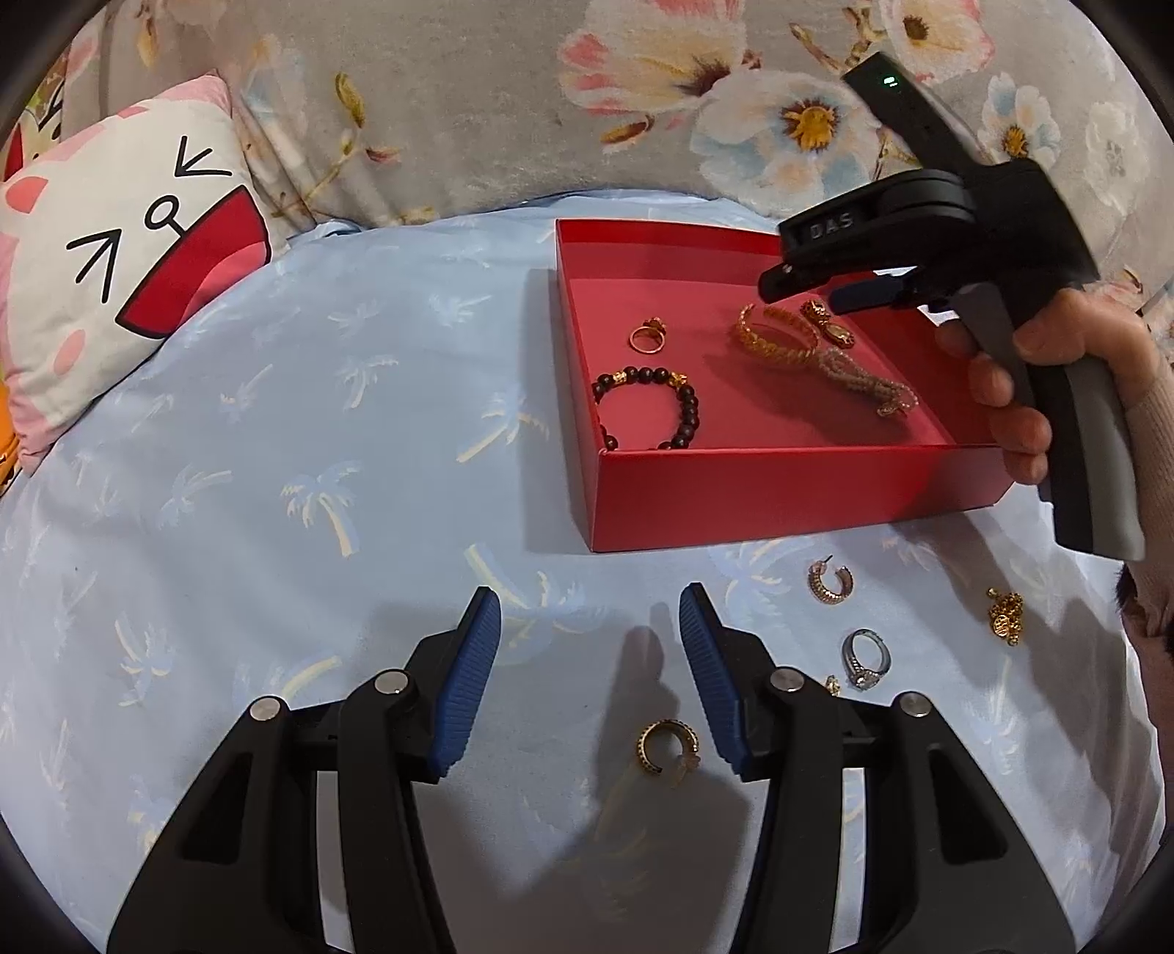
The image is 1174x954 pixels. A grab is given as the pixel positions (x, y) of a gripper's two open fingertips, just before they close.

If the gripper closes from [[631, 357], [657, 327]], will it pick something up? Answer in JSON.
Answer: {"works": true}

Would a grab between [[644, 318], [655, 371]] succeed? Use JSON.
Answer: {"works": true}

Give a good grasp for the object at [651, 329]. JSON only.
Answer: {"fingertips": [[610, 329], [688, 352]]}

